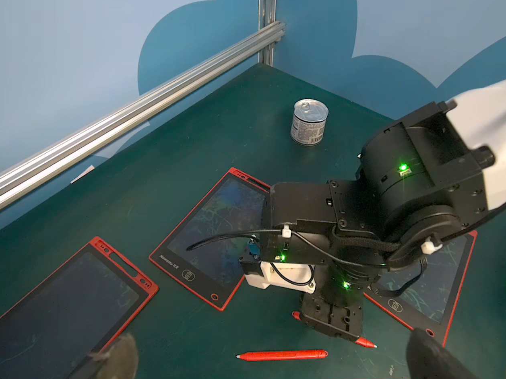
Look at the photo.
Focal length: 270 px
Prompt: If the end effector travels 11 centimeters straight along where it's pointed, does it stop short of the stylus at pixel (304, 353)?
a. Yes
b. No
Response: a

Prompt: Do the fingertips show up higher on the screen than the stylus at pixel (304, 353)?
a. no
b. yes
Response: b

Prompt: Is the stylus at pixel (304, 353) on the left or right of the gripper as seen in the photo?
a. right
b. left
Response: a

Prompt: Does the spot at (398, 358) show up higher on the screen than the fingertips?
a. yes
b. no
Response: b

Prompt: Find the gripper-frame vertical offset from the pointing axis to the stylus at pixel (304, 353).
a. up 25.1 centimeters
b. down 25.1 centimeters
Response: b

